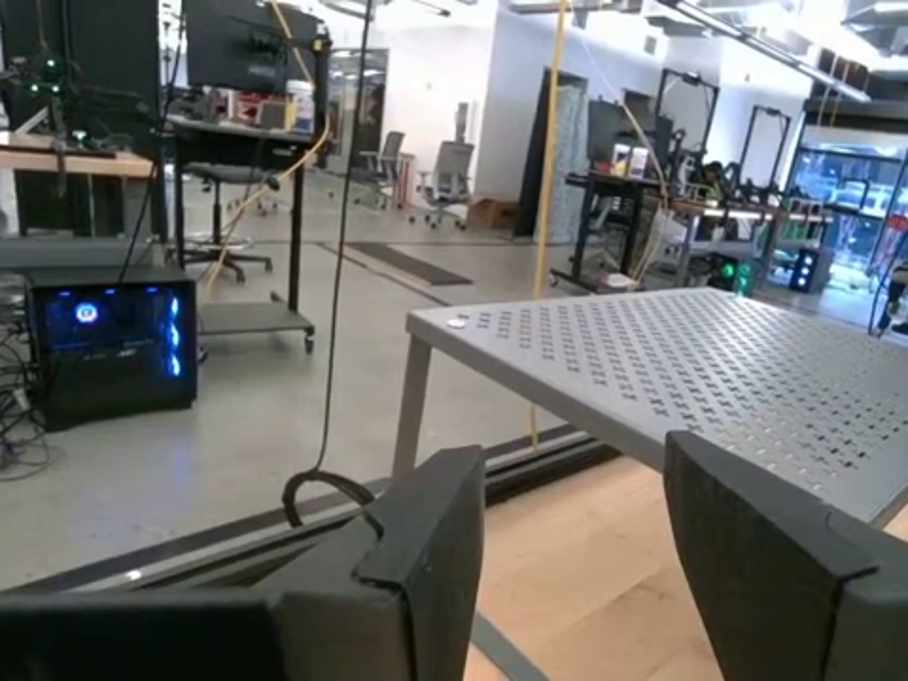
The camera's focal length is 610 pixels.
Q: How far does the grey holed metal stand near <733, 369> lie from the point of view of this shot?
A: Maybe 31.6 centimetres.
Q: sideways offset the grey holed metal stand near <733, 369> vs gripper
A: It's 10.3 centimetres right.
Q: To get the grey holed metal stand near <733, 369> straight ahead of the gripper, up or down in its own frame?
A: It's down in the gripper's frame.
